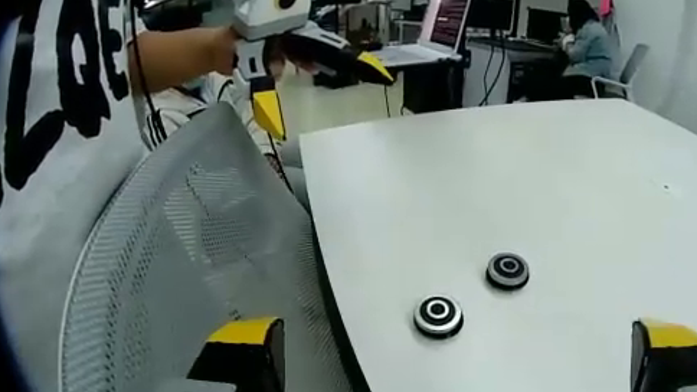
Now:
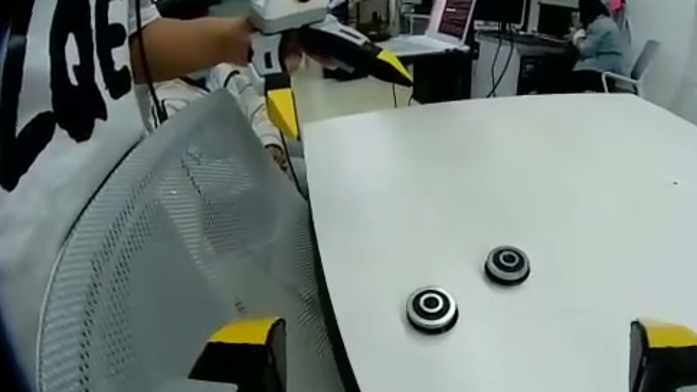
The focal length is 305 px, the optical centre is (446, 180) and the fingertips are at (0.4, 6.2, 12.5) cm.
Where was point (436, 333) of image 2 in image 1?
[442, 338]
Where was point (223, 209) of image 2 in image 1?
[225, 219]
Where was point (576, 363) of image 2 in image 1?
[577, 365]
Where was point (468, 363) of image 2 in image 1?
[473, 369]
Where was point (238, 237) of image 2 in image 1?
[239, 244]
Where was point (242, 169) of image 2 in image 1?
[242, 179]
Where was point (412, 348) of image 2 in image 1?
[420, 353]
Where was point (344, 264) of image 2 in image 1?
[349, 274]
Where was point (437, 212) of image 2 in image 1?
[436, 221]
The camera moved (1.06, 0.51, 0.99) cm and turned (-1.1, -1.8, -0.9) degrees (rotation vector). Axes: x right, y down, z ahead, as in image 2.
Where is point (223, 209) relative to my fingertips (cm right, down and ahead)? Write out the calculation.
Same point in image 1: (225, 219)
Lens distortion: too large to triangulate
Depth by eye ≈ 20.6 cm
Right of the camera ≈ -18.8 cm
Down from the camera ≈ 2.5 cm
From the fingertips = (right, down, depth) − fingertips = (-18.8, 2.5, 20.6) − (0.4, 6.2, 12.5) = (-19.2, -3.7, 8.1) cm
Is that point where the fingertips would close? no
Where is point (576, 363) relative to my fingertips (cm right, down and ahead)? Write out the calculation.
Same point in image 1: (577, 365)
Lens distortion: too large to triangulate
Depth by eye ≈ 20.6 cm
Right of the camera ≈ 11.0 cm
Down from the camera ≈ 15.5 cm
From the fingertips = (right, down, depth) − fingertips = (11.0, 15.5, 20.6) − (0.4, 6.2, 12.5) = (10.6, 9.3, 8.1) cm
Is that point where the fingertips would close? no
